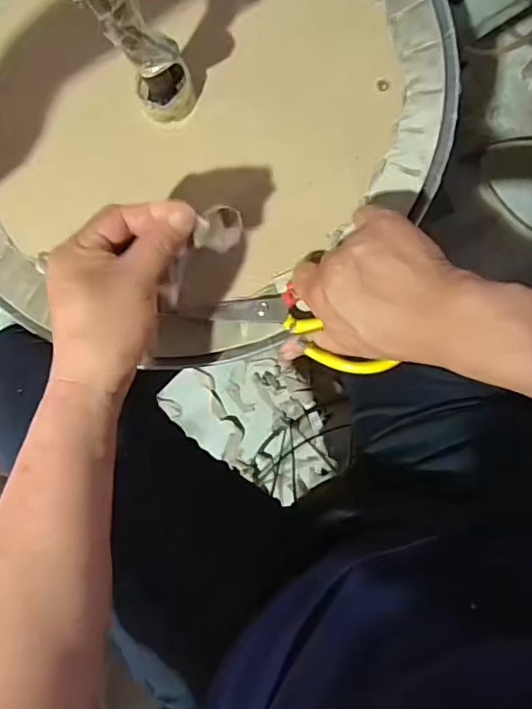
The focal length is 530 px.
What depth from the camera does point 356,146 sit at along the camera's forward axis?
1.460 ft

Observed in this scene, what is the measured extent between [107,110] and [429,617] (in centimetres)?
47.1

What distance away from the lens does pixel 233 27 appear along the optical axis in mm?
452

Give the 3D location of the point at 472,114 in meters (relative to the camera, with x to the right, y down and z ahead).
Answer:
(0.364, -0.431, 0.944)

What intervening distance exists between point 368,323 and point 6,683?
0.950ft

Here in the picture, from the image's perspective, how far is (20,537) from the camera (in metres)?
0.294

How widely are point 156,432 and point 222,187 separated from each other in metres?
0.247

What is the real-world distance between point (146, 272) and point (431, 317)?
18.2cm

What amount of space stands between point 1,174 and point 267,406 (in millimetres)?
657

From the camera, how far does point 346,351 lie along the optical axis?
39.6 centimetres

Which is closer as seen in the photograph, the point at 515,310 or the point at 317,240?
the point at 515,310

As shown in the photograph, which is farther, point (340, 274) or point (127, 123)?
point (127, 123)

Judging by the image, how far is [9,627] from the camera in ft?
0.908

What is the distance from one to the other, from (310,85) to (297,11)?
0.067 metres

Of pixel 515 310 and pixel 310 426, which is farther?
pixel 310 426

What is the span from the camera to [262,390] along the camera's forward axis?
1012mm

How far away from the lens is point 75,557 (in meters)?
0.305

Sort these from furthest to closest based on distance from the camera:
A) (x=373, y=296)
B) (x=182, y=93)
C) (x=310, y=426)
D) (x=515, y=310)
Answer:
(x=310, y=426)
(x=182, y=93)
(x=373, y=296)
(x=515, y=310)

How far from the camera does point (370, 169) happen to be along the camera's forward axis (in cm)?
44.0

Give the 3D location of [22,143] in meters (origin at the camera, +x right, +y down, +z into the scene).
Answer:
(-0.227, -0.197, 0.459)

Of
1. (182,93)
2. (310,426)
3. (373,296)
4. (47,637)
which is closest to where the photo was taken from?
(47,637)

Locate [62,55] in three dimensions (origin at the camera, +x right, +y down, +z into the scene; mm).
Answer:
(-188, -277, 453)

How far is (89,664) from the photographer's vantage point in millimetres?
306
